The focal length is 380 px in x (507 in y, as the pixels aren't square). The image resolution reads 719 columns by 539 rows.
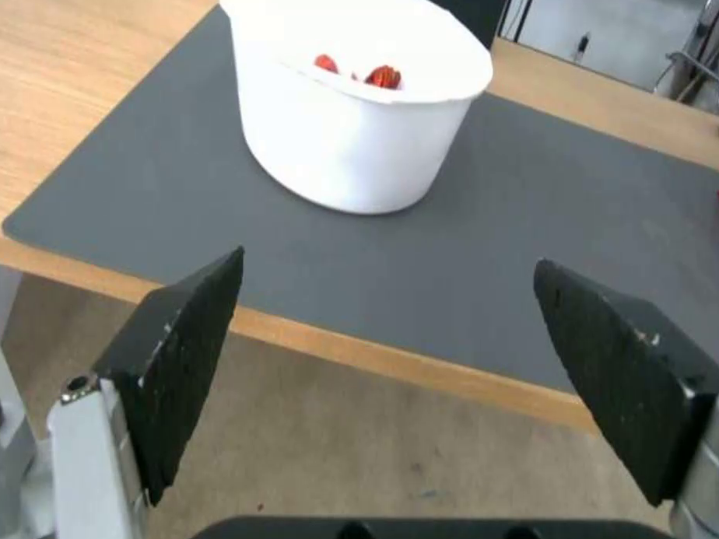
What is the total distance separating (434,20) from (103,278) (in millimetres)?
336

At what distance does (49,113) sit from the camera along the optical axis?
297mm

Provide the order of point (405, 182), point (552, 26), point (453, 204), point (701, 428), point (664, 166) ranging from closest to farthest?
point (701, 428) < point (405, 182) < point (453, 204) < point (664, 166) < point (552, 26)

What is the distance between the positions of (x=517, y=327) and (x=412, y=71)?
9.04 inches

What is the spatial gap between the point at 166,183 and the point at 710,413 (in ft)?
1.002

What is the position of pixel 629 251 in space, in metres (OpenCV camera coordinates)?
(0.271, -0.014, 0.381)

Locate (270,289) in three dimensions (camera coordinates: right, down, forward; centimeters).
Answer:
(-5.9, 1.0, 25.0)

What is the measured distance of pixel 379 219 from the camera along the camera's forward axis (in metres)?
0.318

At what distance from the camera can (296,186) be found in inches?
11.82

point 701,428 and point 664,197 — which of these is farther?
point 664,197

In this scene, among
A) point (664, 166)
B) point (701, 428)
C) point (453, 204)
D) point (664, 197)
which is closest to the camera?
point (701, 428)

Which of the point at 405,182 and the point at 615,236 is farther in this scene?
the point at 615,236

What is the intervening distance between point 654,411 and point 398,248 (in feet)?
0.744

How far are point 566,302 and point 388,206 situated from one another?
0.213 meters

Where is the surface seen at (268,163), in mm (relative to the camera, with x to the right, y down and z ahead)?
(-74, -64, 306)

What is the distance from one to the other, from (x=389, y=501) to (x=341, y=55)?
0.796 meters

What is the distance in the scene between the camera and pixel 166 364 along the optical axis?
0.083m

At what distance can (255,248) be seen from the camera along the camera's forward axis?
0.875ft

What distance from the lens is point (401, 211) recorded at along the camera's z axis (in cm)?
33.1

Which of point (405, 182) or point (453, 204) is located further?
point (453, 204)

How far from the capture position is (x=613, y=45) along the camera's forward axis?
9.432 ft

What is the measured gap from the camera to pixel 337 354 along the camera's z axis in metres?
0.252

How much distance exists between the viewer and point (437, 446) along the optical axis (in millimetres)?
1043
